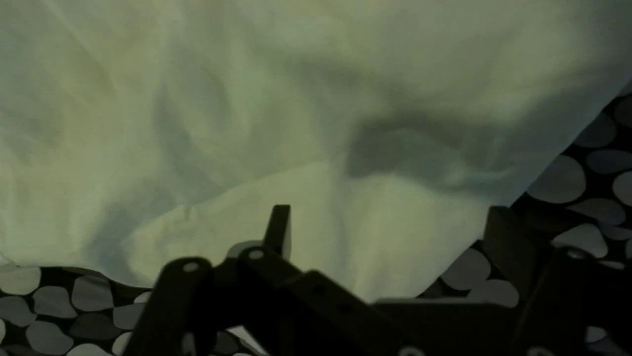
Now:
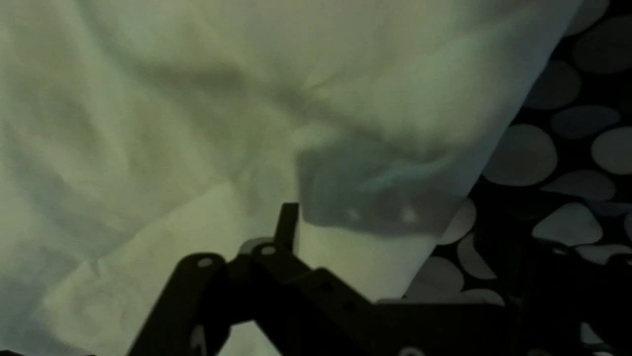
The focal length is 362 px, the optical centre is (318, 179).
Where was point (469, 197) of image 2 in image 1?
[510, 205]
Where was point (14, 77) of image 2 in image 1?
[177, 50]
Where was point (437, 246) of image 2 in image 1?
[475, 240]
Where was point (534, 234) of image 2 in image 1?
[553, 243]
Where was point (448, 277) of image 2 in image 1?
[477, 267]
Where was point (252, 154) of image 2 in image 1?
[352, 142]
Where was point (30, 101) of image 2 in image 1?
[185, 70]
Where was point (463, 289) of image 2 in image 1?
[488, 277]
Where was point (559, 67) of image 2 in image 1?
[602, 119]
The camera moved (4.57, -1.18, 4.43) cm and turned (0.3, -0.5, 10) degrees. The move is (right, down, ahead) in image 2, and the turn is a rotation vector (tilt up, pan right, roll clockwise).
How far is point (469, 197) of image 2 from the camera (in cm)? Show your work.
Match in image 1: (510, 205)
Lens distortion: small
With the camera's turn undone = (510, 205) rotated by (-0.3, 0.5, -10) degrees = (516, 173)
Shift in x = 516 - 469 = 47 px
Pixels from centre = 516 - 318 = 198 px
Depth = (focal length · move right - pixels from centre · move ahead) / shift = (362 · 4.57 - 198 · 4.43) / 47 = (1654.34 - 877.14) / 47 = 777.2 / 47 = 16.5 cm
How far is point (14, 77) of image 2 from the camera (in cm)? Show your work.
Match in image 1: (177, 50)
Lens distortion: small
With the camera's turn undone = (177, 50) rotated by (-0.3, 0.5, -10) degrees = (161, 79)
Shift in x = 161 - 14 = 147 px
Pixels from centre = 161 - 318 = -157 px
Depth = (focal length · move right - pixels from centre · move ahead) / shift = (362 · 4.57 - (-157) · 4.43) / 147 = (1654.34 - (-695.51)) / 147 = 2349.85 / 147 = 16.0 cm
